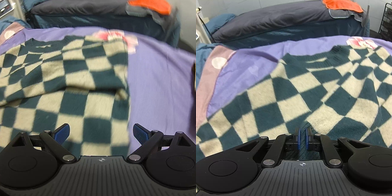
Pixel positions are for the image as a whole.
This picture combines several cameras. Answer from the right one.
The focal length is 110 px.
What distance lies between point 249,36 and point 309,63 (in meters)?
0.790

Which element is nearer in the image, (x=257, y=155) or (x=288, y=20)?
(x=257, y=155)

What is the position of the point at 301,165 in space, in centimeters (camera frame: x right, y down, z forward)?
(0.4, 4.0, 5.8)

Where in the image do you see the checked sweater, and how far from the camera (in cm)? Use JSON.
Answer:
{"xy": [312, 93], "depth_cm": 22.3}

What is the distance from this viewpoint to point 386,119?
0.173m

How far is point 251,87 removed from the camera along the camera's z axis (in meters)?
0.221

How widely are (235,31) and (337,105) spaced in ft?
3.323

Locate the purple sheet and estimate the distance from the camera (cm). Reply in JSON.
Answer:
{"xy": [249, 67], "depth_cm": 31.2}

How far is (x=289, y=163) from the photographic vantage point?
0.060m

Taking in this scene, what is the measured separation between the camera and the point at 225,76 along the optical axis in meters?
0.306

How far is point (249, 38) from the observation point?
82.4 cm

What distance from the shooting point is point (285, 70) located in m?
0.257

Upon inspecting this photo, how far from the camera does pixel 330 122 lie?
17.0 centimetres

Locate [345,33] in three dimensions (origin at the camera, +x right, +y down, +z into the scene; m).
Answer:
(0.371, -0.484, 0.680)

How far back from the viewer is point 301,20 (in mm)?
657

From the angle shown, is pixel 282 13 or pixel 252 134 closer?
pixel 252 134

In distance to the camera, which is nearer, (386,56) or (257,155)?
(257,155)

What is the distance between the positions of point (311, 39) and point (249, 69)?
0.791ft

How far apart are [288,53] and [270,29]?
0.624 meters
